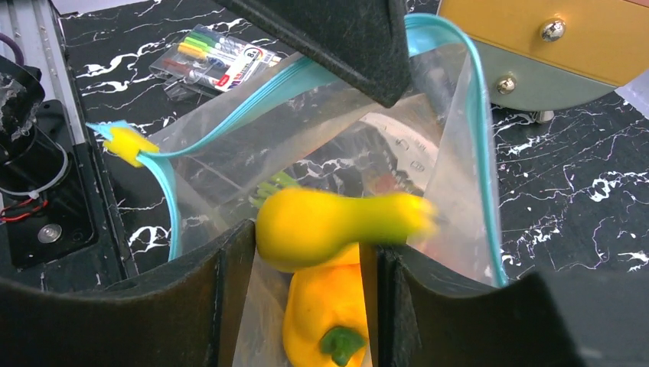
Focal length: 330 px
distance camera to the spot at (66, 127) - 37.5 cm
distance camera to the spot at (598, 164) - 43.4 cm
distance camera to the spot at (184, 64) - 42.9 cm
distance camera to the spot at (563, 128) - 45.9 cm
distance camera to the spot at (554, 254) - 36.4 cm
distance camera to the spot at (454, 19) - 36.9 cm
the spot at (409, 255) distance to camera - 9.7 cm
